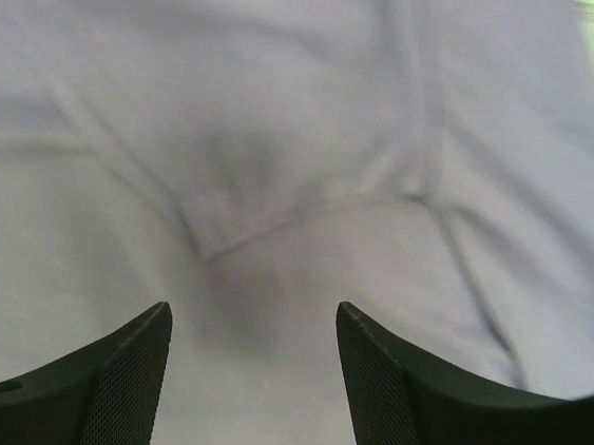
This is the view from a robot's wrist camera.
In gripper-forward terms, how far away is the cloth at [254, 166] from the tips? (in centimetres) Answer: 6.8 cm
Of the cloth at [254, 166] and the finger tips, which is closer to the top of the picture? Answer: the cloth at [254, 166]
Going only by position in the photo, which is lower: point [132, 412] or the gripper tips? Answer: point [132, 412]
